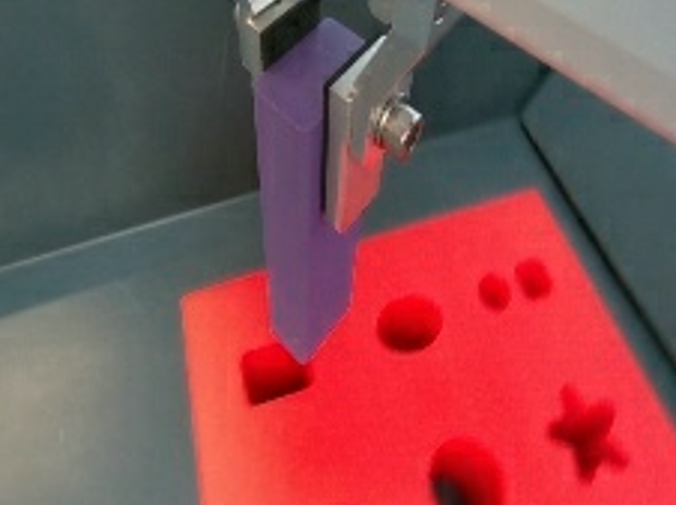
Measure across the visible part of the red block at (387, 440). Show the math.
Actual size ≈ 23.0 cm
Edges: (200, 460), (661, 413)
Size in the image = √((661 − 200)² + (460 − 413)²) = 463 px
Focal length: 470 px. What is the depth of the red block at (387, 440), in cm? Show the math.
Distance from the camera = focal length × actual size ÷ size in the image = 470 × 23.0 ÷ 463 = 23.3 cm
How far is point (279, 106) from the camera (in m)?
0.124
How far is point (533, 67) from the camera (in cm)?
37.8
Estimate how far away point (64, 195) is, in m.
0.329
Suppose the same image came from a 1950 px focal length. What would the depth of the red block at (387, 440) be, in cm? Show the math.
Distance from the camera = focal length × actual size ÷ size in the image = 1950 × 23.0 ÷ 463 = 96.9 cm
